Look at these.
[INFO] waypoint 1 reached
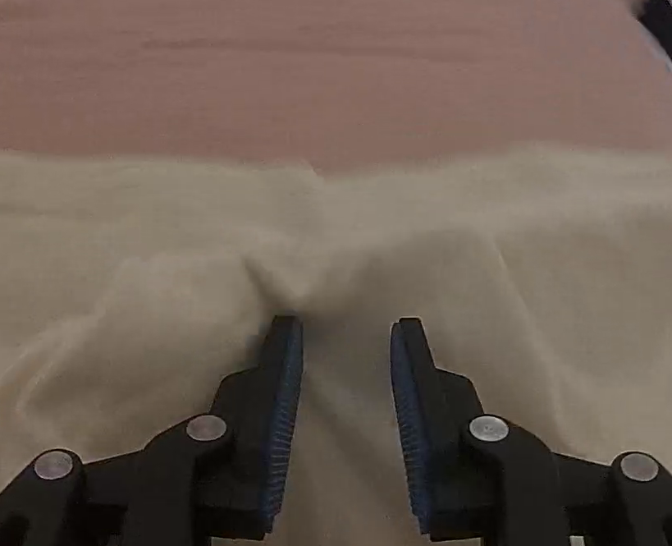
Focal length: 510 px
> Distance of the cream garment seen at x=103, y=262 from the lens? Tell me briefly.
Looks like 12.8 cm.
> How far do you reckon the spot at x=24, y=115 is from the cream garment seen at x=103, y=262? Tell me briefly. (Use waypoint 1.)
Estimated: 6.4 cm.
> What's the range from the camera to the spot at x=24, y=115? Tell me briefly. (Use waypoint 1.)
About 14.0 cm from the camera.
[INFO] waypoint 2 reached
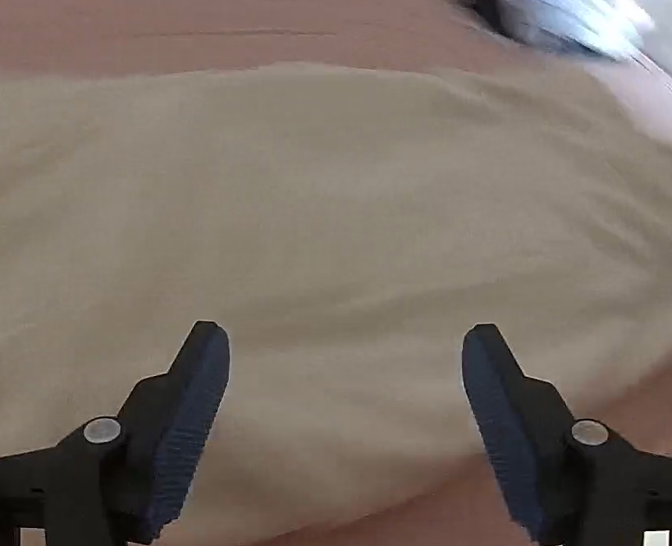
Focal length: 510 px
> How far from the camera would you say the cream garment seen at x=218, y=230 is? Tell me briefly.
About 23.7 cm from the camera.
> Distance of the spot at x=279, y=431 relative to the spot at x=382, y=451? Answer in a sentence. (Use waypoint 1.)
It comes to 5.2 cm.
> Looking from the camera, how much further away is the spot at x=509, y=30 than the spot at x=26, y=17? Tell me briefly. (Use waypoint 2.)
Just about 18.0 cm.
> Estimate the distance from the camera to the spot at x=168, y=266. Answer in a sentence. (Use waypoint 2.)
The spot at x=168, y=266 sits about 21.8 cm away.
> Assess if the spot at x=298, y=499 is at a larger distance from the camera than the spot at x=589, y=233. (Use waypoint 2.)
no
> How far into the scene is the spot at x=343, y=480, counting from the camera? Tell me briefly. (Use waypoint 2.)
Somewhere near 18.7 cm.
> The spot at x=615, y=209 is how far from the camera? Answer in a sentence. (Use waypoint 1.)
It's 16.5 cm away.
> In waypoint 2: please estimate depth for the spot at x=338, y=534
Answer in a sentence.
The camera is 17.3 cm from the spot at x=338, y=534.
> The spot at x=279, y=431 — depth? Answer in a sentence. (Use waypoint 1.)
It's 8.6 cm away.
